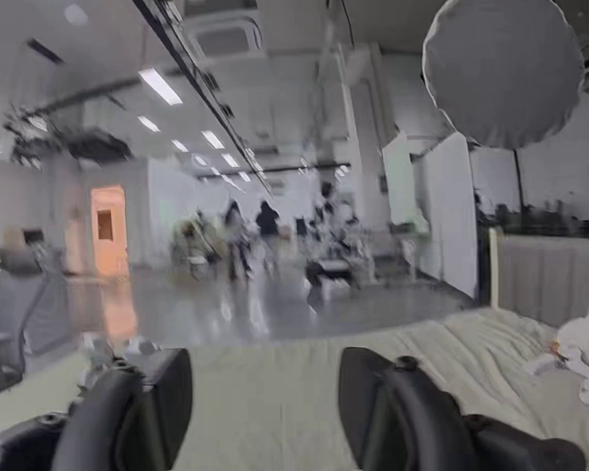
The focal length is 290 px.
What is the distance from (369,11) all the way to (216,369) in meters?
6.033

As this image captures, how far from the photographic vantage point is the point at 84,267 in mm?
5974

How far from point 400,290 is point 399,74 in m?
5.370

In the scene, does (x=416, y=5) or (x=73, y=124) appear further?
(x=73, y=124)

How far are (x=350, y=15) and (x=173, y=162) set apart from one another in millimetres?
5525

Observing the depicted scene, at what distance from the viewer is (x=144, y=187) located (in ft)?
22.222

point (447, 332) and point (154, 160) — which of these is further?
point (154, 160)

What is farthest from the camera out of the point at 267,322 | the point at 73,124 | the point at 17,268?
the point at 73,124

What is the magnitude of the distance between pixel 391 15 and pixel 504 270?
18.088 feet

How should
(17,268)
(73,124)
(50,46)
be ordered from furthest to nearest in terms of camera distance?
(73,124), (50,46), (17,268)

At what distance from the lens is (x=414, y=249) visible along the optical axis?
14.750 ft

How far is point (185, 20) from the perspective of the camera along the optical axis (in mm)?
2562

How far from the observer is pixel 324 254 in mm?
4403

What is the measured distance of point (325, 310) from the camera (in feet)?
11.694

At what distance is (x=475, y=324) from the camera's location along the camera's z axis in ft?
3.748

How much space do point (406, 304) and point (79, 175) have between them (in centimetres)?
769.7

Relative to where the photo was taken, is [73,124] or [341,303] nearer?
[341,303]

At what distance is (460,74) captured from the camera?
1065mm

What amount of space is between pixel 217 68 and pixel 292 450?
412.3 cm

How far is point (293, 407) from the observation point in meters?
0.749

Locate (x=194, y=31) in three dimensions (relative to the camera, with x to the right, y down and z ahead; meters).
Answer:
(-1.077, -2.309, 2.622)

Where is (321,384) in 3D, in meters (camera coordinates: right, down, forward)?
(0.098, 0.488, 0.884)

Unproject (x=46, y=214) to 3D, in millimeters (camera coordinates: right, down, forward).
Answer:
(-6163, -467, 5514)
